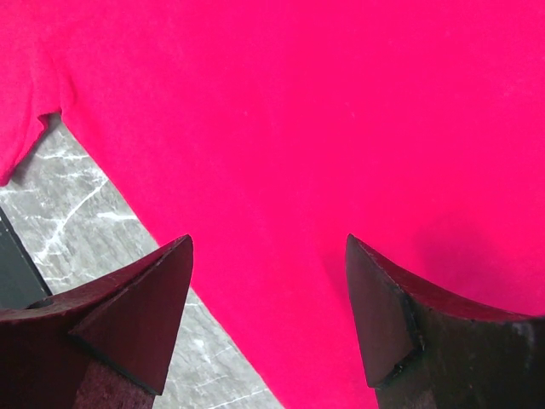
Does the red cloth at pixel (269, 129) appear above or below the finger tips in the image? above
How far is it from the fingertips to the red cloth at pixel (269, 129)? 87 mm
